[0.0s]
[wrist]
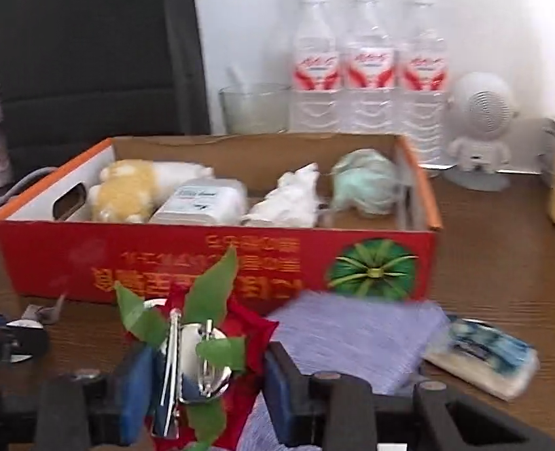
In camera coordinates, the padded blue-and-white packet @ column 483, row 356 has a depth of 10 inches.
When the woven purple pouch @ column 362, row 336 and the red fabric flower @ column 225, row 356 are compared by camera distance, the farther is the woven purple pouch.
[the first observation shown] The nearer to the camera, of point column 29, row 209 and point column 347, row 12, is point column 29, row 209.
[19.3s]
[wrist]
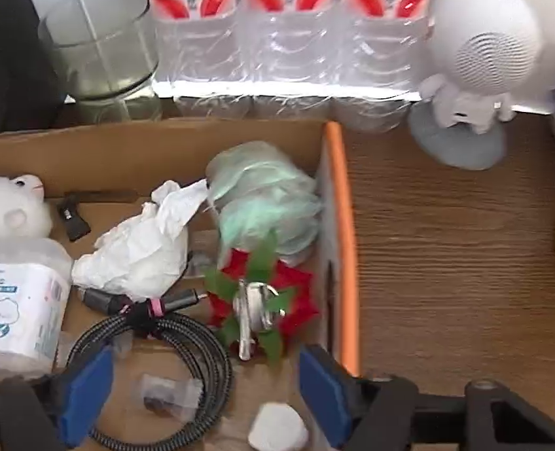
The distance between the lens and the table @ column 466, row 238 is 12 inches.
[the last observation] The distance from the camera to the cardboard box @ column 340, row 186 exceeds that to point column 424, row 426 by 6 inches.
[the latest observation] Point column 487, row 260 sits 12 inches from the camera.
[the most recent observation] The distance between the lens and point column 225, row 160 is 11 inches.
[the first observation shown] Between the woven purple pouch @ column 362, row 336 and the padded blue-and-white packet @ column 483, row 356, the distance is 3 inches.
